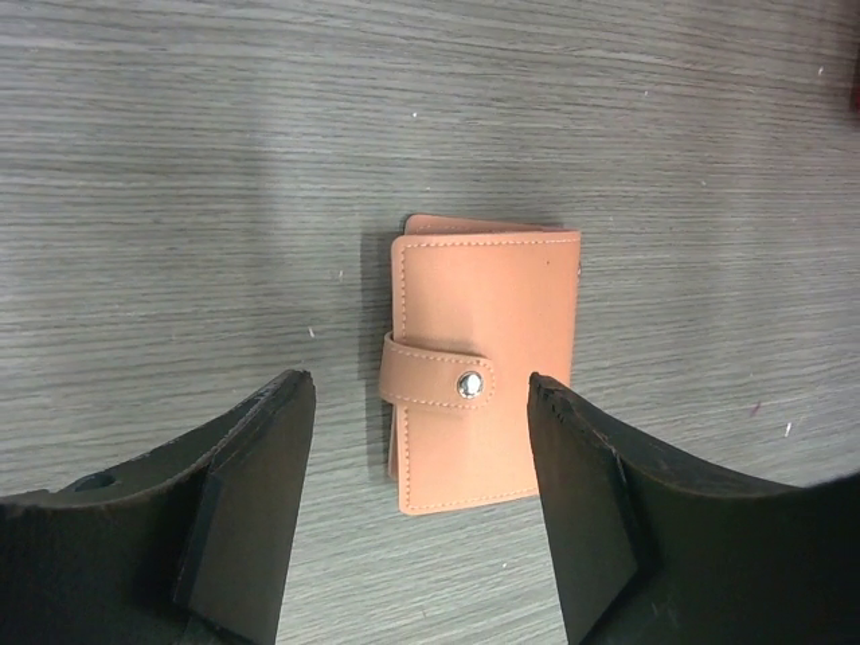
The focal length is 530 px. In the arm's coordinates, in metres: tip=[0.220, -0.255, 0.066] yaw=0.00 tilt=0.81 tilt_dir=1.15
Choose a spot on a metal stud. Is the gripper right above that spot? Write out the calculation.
Metal stud: pixel (469, 386)
Spot straight below the gripper: (373, 359)
Offset right in the image ≈ 0.031 m
Offset up in the image ≈ -0.009 m
Image right, in the arm's axes = (cos(yaw), sin(yaw)) = (cos(0.00), sin(0.00)) = (1.000, 0.000)
Image up, in the arm's axes = (-sin(yaw), cos(yaw)) = (0.000, 1.000)
Move = offset right × image right + offset up × image up = 0.031 × (1.000, 0.000) + (-0.009) × (0.000, 1.000) = (0.031, -0.009) m
Goal = tip + move = (0.220, -0.255) + (0.031, -0.009) = (0.251, -0.264) m
Length of the move = √(0.031² + (-0.009)²) = 0.032 m
Lined up (within 0.02 m)? 0.032 ≥ 0.02, so no
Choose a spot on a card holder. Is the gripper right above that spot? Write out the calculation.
Card holder: pixel (484, 363)
Spot straight below the gripper: (373, 359)
Offset right in the image ≈ 0.037 m
Offset up in the image ≈ -0.001 m
Image right, in the arm's axes = (cos(yaw), sin(yaw)) = (cos(0.00), sin(0.00)) = (1.000, 0.000)
Image up, in the arm's axes = (-sin(yaw), cos(yaw)) = (0.000, 1.000)
Move = offset right × image right + offset up × image up = 0.037 × (1.000, 0.000) + (-0.001) × (0.000, 1.000) = (0.037, -0.001) m
Goal = tip + move = (0.220, -0.255) + (0.037, -0.001) = (0.257, -0.256) m
Length of the move = √(0.037² + (-0.001)²) = 0.037 m
Lined up (within 0.02 m)? 0.037 ≥ 0.02, so no
